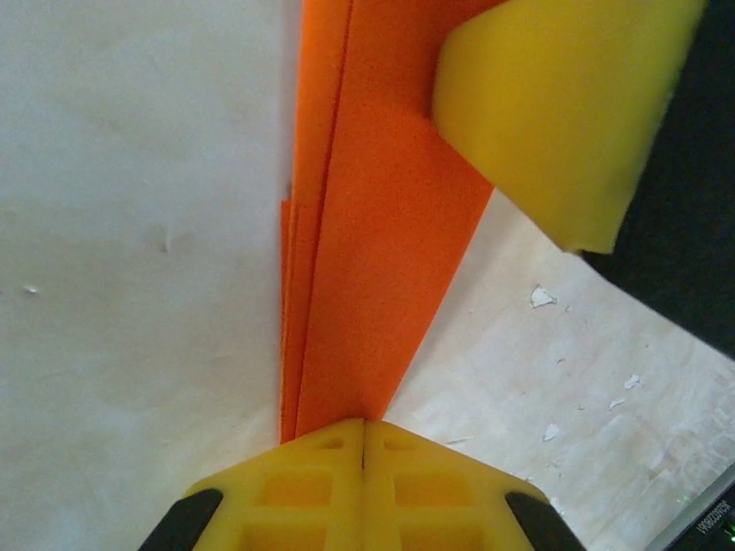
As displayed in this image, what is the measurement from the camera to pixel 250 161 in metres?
0.064

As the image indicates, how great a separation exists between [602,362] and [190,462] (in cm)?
13.0

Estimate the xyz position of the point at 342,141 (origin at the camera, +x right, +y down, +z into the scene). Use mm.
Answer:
(-3, -21, 70)

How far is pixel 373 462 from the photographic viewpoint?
72 millimetres

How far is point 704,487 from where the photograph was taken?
0.971 feet

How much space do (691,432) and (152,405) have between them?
273 mm

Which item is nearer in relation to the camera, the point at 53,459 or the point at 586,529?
the point at 53,459

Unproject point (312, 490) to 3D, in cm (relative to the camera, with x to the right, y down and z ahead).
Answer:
(-0.8, 3.4, 7.2)

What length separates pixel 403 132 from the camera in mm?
74

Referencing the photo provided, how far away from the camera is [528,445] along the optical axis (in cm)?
13.9

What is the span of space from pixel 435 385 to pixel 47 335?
0.076m

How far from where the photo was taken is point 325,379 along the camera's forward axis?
0.083m

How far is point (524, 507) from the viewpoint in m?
0.059

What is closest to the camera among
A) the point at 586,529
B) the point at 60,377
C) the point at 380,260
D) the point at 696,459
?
the point at 60,377

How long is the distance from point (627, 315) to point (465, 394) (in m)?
0.072

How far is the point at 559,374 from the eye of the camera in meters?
0.134

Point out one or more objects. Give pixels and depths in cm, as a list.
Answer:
- folded paper (379, 229): 7.9 cm

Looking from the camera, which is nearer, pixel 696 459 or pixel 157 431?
pixel 157 431
